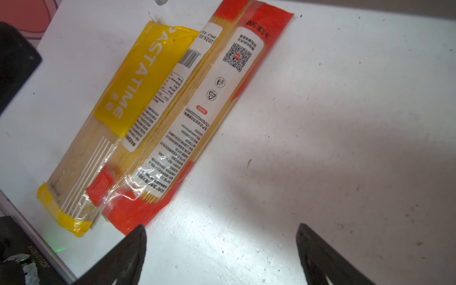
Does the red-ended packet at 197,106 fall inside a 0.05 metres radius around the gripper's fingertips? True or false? false
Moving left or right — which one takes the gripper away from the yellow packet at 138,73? right
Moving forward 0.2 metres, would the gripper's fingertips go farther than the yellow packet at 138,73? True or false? true
